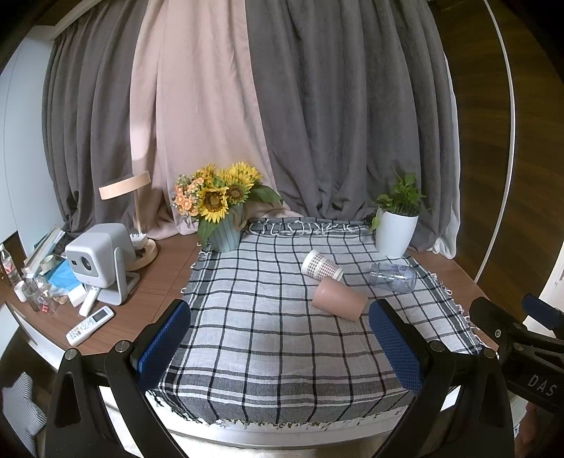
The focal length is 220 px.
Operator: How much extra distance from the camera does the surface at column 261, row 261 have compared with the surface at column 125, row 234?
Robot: ~17.1 cm.
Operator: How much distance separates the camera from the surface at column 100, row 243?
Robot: ~38.0 cm.
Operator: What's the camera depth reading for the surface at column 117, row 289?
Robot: ~44.8 cm.
